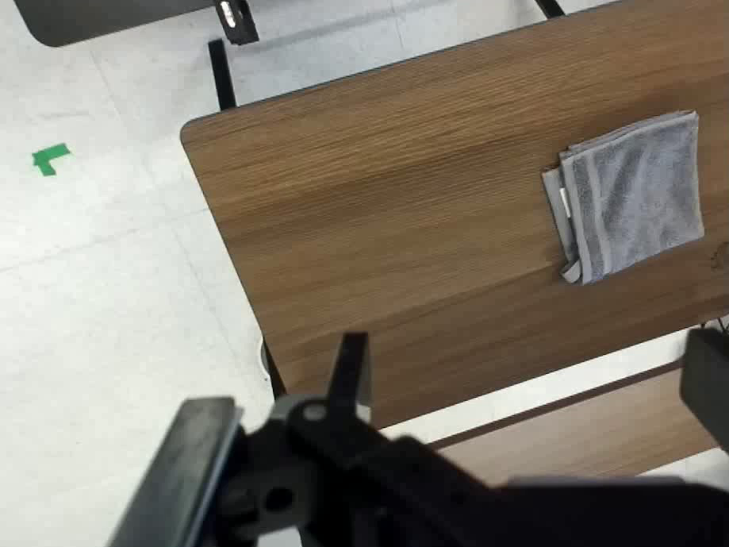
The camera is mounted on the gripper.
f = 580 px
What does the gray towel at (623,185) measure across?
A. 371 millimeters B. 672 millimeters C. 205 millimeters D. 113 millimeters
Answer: C.
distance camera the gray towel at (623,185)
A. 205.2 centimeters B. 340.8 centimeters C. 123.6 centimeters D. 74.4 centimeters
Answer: D.
